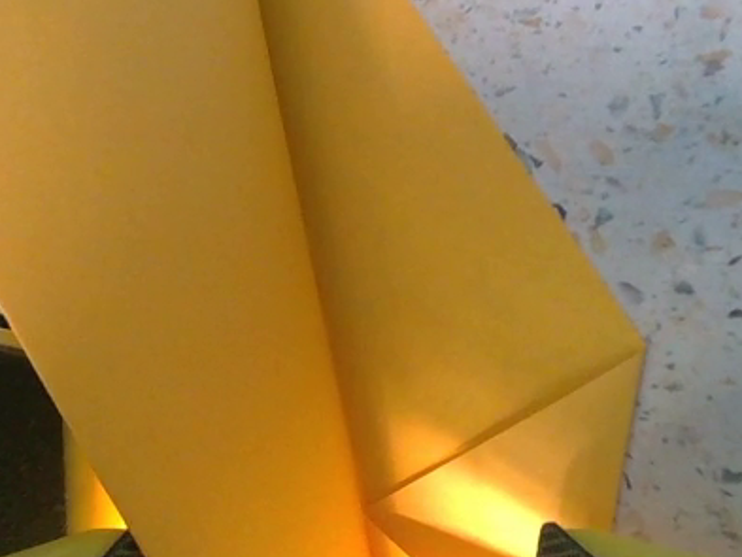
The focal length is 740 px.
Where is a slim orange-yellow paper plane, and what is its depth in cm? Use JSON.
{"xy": [335, 357], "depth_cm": 12.3}
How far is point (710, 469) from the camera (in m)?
0.09
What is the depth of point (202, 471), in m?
0.10
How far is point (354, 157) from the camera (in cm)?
11.5
